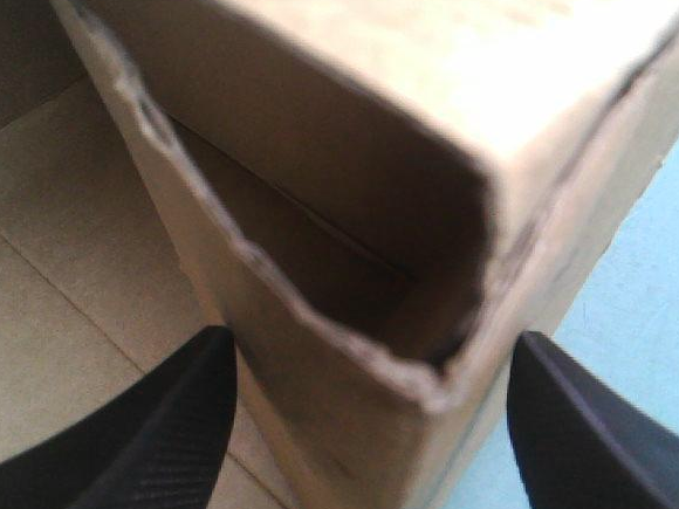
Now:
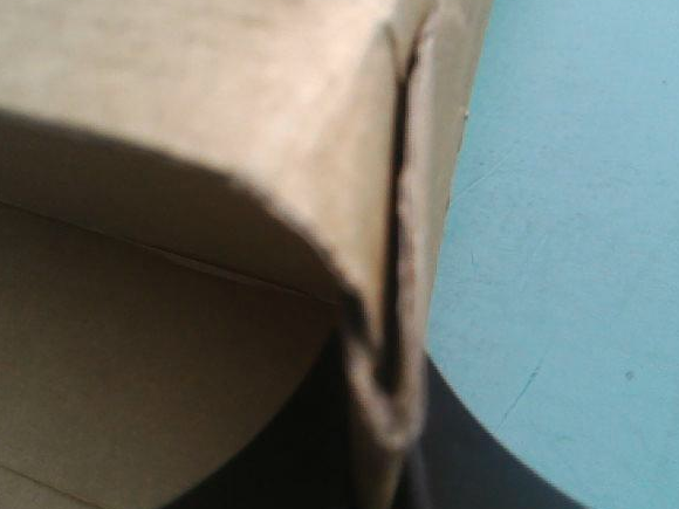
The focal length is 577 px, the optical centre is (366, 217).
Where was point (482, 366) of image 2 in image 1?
hidden
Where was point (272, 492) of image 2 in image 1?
on the gripper
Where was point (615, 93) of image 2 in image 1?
out of view
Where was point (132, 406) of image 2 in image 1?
hidden
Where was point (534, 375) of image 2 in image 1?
hidden
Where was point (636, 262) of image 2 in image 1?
out of view
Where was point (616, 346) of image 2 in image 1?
out of view
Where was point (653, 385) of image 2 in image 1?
out of view
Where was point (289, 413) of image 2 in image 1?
on the gripper
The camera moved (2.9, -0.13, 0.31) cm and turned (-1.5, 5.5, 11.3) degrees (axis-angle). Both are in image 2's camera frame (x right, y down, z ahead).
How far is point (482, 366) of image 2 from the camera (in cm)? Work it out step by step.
Match in image 1: hidden, so can't triangulate
Estimated depth ≈ 23.7 cm
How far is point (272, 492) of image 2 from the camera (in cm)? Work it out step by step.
Match in image 1: it moves with the camera, so can't triangulate
Estimated depth ≈ 6.5 cm
